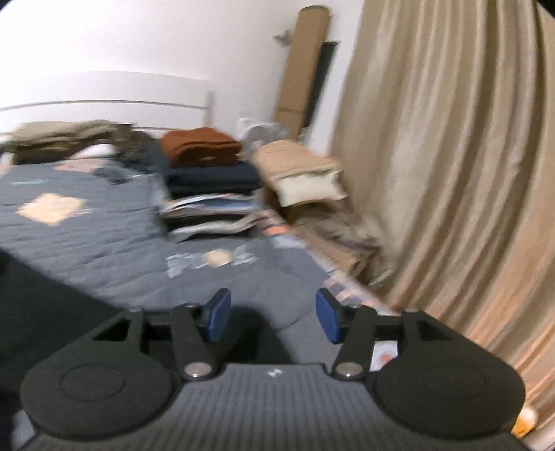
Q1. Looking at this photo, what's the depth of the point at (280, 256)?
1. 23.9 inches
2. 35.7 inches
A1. 1

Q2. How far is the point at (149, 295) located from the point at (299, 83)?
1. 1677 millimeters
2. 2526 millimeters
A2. 1

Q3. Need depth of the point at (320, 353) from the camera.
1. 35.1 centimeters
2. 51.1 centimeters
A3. 1

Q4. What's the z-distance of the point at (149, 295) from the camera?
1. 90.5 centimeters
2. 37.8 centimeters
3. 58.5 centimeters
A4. 2

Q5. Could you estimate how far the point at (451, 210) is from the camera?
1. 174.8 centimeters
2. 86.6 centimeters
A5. 2

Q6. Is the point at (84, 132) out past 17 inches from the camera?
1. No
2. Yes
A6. 2

